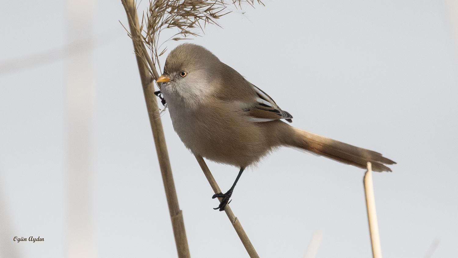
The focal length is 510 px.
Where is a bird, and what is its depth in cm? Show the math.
Location: (237, 116)
Opposite edges: (156, 79), (389, 169)
Span in the image = √((389 − 156)² + (169 − 79)²) = 250 px
Physical span ≈ 14.8 cm
Distance = focal length × physical span / span in the image = 510 × 14.8 / 250 = 30.2 cm
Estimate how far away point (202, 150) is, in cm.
29.7
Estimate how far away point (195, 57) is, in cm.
30.3
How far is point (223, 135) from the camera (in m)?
0.299
